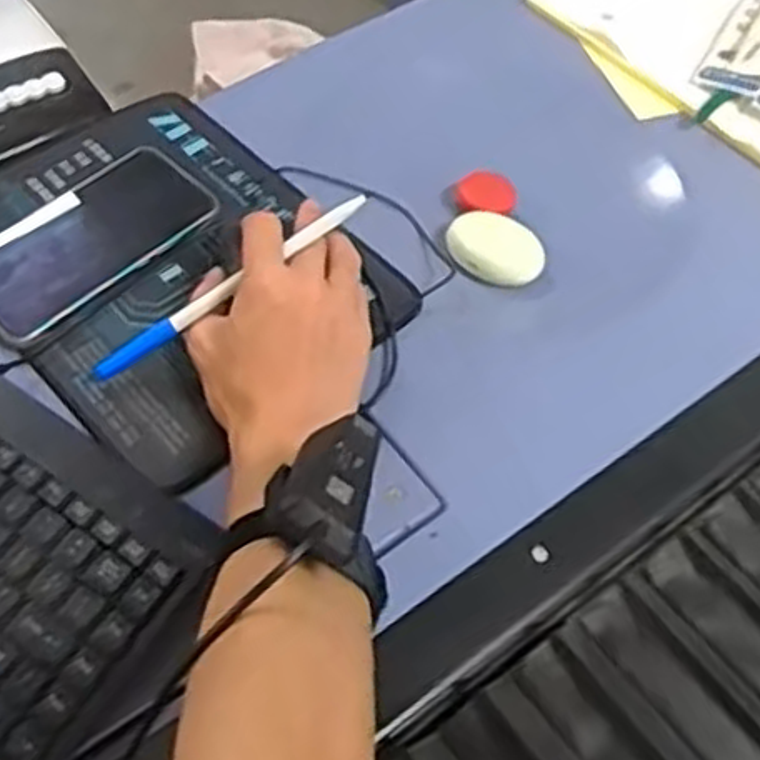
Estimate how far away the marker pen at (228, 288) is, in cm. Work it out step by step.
Edges: (93, 376), (365, 200)
Real size across the view ≈ 17.7 cm
Size in pixels = √((365 - 93)² + (376 - 200)²) = 324 px
Focal length ≈ 1020 px
Distance from the camera = focal length × real size / size in pixels = 1020 × 17.7 / 324 = 55.7 cm
